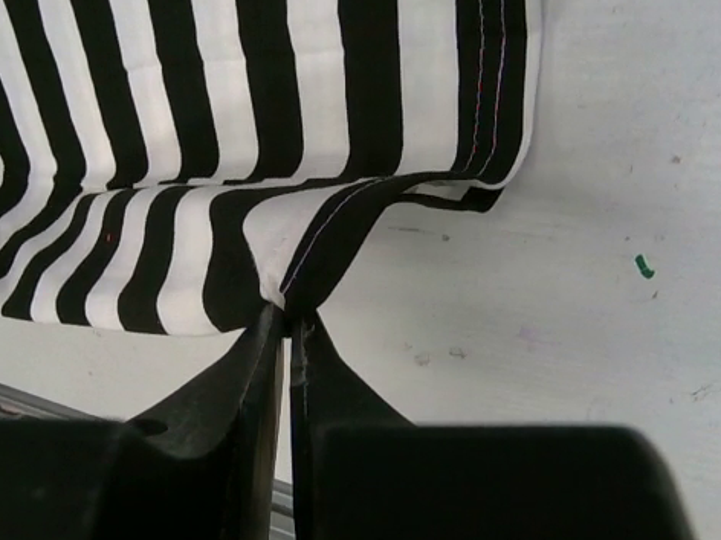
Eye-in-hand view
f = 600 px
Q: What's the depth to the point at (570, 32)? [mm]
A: 166 millimeters
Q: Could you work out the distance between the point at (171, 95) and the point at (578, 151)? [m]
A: 0.150 meters
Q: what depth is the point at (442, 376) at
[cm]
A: 24.1 centimeters
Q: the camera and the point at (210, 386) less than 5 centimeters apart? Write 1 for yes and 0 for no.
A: 0
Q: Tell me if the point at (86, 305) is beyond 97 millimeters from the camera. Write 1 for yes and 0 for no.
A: 1
